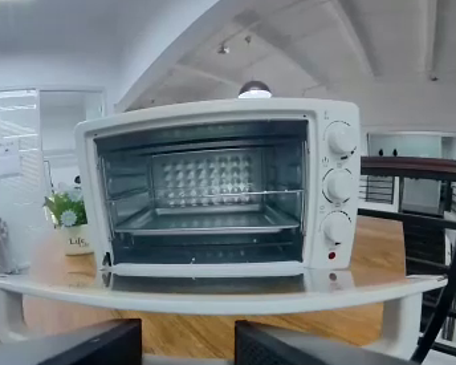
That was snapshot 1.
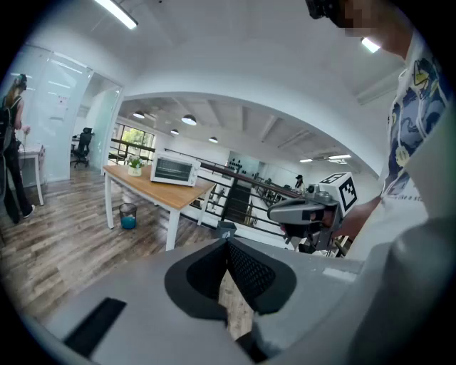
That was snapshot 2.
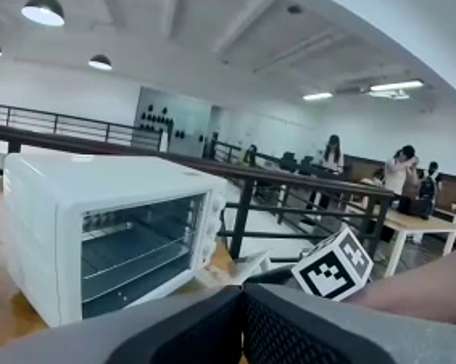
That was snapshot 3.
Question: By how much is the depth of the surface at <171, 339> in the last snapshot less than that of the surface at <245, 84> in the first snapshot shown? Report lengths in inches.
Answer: 122.8 in

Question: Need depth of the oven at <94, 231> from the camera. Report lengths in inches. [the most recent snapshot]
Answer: 23.4 in

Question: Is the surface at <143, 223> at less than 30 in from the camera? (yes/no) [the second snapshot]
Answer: no

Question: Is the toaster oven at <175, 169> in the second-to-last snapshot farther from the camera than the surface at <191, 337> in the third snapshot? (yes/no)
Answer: yes

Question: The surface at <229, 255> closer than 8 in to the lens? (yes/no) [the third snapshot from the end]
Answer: no

